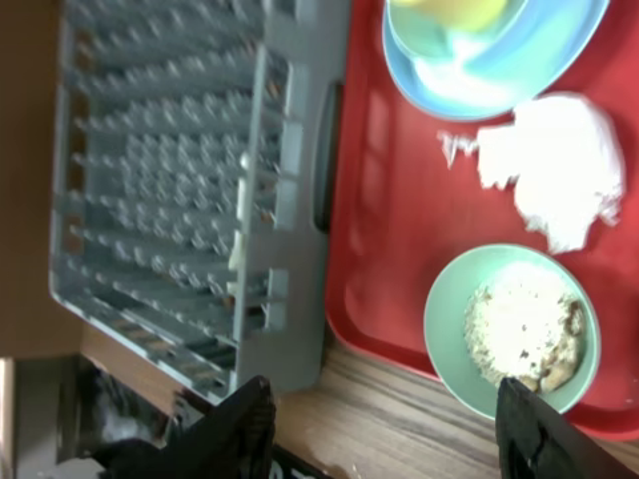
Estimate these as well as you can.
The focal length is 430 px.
- Would the blue plate at pixel (526, 71) appear on the right or left if this photo were shown unmirrored?
- right
- With the camera held level facing south, which way from centre lies the bowl at pixel (475, 266), east or west?
- west
